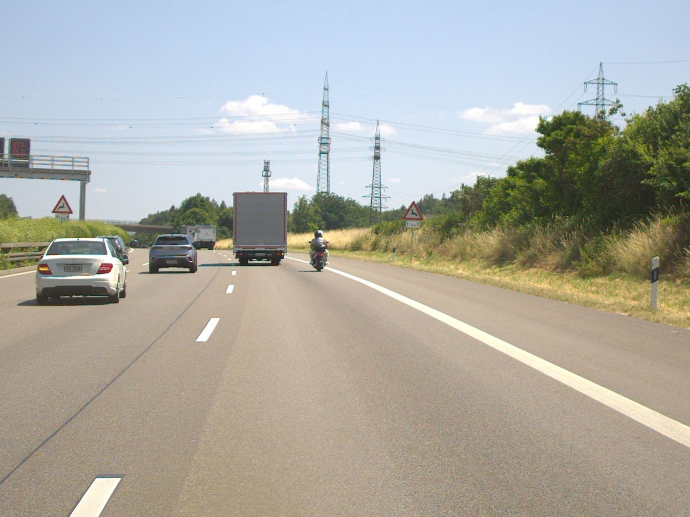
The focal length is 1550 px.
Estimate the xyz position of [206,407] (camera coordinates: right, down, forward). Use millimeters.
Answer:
(-1199, 1283, 13457)

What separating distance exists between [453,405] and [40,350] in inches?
304

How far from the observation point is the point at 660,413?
1319 centimetres

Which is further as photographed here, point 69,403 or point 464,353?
point 464,353

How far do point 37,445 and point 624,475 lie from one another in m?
4.15

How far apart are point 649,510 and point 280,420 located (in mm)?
4580

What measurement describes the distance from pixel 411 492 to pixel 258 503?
959 millimetres

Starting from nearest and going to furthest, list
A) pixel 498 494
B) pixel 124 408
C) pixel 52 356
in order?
pixel 498 494
pixel 124 408
pixel 52 356

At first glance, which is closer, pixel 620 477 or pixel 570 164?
pixel 620 477

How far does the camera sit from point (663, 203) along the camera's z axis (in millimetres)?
49960

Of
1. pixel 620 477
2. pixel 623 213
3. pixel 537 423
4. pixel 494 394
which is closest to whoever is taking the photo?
pixel 620 477

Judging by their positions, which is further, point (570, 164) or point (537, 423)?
point (570, 164)

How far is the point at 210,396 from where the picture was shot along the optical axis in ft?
47.3

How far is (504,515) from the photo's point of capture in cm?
848

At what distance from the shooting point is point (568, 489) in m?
9.29

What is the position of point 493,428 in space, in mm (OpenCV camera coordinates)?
(1152, 1318, 12094)

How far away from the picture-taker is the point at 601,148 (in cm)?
5746

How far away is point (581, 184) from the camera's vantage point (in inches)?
2454

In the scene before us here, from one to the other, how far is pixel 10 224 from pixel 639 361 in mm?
46548

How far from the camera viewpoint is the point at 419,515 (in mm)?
8399

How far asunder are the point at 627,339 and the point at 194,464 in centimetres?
1298

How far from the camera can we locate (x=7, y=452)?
10703 mm

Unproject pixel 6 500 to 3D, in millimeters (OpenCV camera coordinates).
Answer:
(-1909, 1355, 8745)
